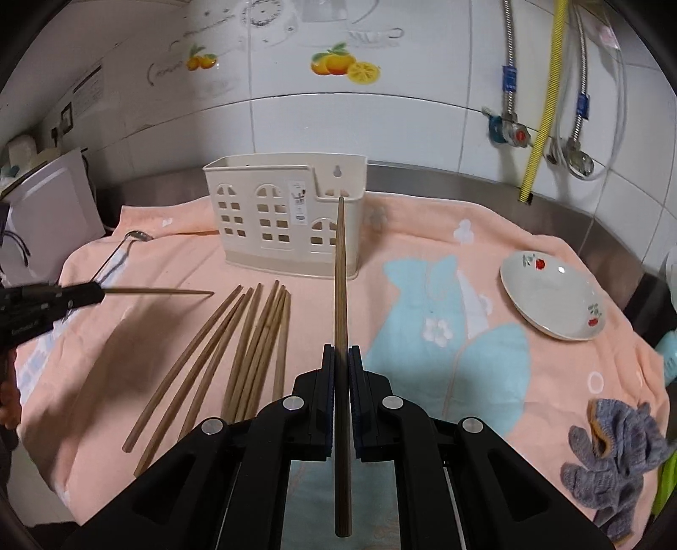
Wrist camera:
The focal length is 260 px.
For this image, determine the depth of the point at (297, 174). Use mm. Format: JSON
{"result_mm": 244}
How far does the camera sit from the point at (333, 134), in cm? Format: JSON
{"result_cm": 34.6}
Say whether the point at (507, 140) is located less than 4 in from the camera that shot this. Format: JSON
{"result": false}
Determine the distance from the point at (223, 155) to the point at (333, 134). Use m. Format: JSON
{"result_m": 0.199}
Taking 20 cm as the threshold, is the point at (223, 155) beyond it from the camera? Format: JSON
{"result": true}
